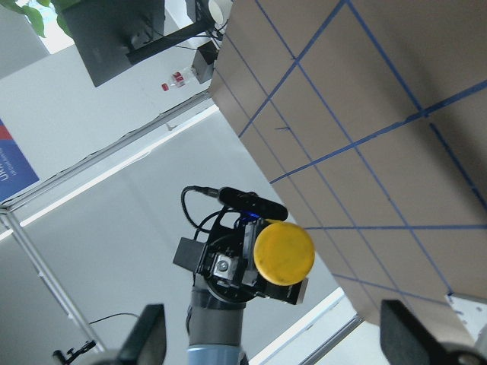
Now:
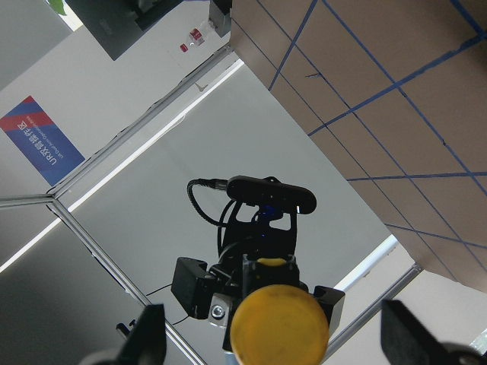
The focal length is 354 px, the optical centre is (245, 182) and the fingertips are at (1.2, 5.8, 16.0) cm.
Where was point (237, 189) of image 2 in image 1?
[228, 195]
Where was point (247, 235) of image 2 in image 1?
[231, 233]
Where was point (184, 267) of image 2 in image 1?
[189, 240]
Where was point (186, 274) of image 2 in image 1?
[192, 244]
